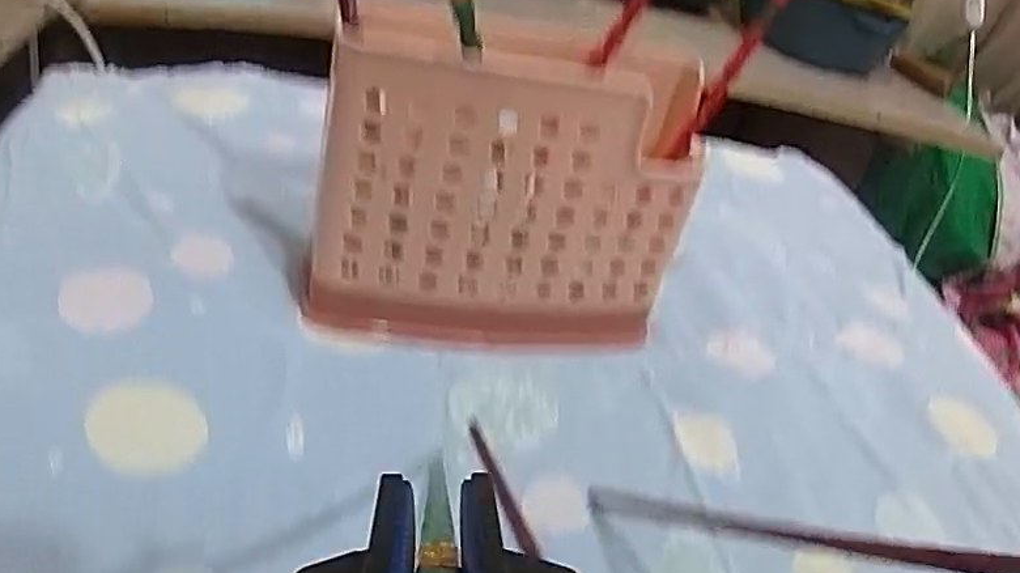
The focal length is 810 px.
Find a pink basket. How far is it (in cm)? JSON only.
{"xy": [496, 202], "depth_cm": 36.0}
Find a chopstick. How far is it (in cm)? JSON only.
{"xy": [627, 18], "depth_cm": 37.1}
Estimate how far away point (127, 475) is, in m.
0.299
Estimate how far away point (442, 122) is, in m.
0.335
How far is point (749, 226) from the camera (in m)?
0.559
